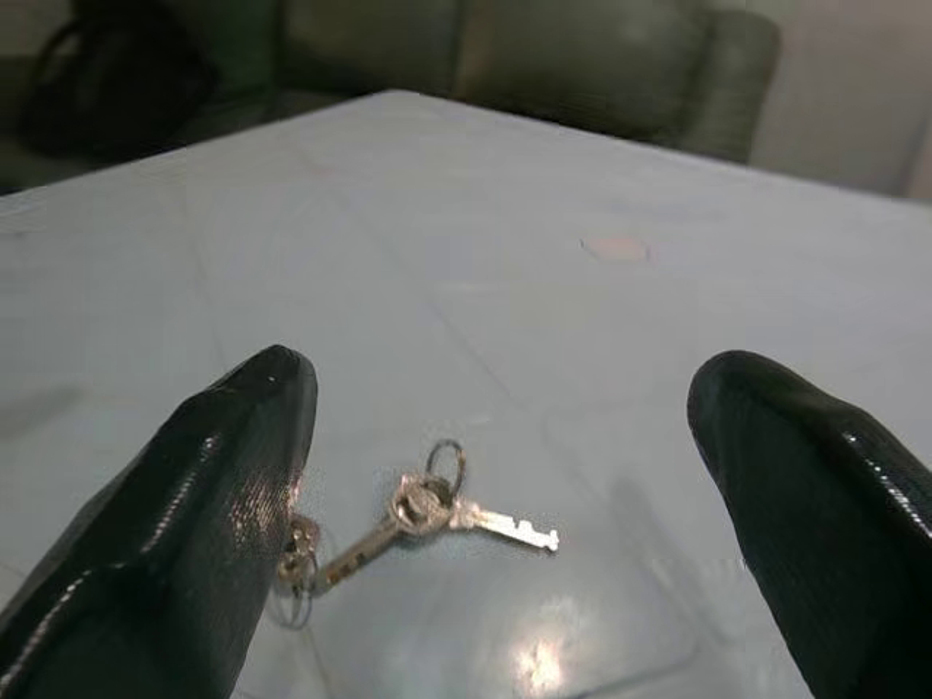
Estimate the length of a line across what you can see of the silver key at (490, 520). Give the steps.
Actual size ≈ 3.5 cm
Edge pixels: (451, 512), (558, 536)
Size in the image = √((558 - 451)² + (536 - 512)²) = 110 px
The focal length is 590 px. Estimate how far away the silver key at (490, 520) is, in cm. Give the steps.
Distance = focal length · actual size / size in the image = 590 · 3.5 / 110 = 18.8 cm
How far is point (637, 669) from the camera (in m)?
0.16
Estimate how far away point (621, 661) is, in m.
0.16
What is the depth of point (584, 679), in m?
0.15
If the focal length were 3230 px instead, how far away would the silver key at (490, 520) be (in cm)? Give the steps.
Distance = focal length · actual size / size in the image = 3230 · 3.5 / 110 = 102.8 cm
